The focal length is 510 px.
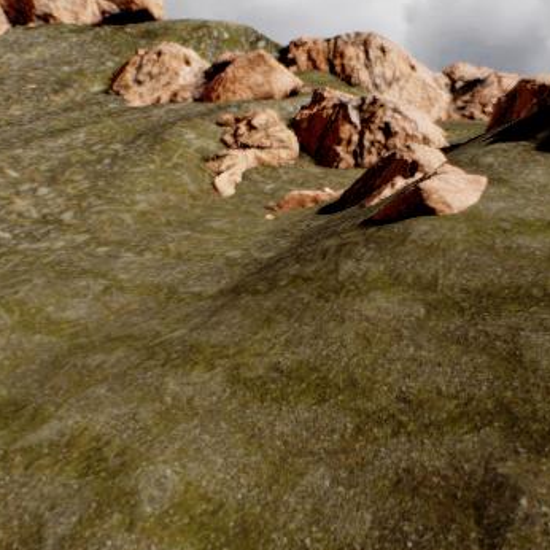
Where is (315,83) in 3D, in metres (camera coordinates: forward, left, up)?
(59.83, -5.05, 23.18)

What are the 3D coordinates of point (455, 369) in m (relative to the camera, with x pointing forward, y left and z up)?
(9.73, -3.57, -1.84)

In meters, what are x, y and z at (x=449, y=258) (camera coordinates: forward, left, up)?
(12.68, -4.53, 0.45)

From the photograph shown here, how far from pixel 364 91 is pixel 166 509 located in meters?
60.7

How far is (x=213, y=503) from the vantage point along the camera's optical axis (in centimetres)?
879

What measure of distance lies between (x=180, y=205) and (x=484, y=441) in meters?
23.6

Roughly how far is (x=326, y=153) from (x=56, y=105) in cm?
3013

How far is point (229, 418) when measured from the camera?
10.5 meters

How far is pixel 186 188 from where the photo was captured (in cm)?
3067

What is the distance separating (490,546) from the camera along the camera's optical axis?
6.33 metres

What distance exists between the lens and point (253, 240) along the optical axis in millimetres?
22281

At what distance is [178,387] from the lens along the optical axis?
11744 millimetres

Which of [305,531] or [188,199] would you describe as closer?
[305,531]

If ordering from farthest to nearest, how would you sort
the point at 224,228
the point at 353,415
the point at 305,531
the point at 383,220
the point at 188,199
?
the point at 188,199 → the point at 224,228 → the point at 383,220 → the point at 353,415 → the point at 305,531

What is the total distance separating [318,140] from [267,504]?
33377 mm

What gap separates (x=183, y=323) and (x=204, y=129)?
26.3m

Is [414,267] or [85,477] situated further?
[414,267]

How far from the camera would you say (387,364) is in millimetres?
10475

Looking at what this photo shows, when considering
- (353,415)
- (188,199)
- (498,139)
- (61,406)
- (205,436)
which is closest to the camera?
(353,415)

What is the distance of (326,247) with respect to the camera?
16.0 metres

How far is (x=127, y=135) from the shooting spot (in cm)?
3754

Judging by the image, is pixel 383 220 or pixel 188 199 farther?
pixel 188 199

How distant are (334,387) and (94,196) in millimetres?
23581
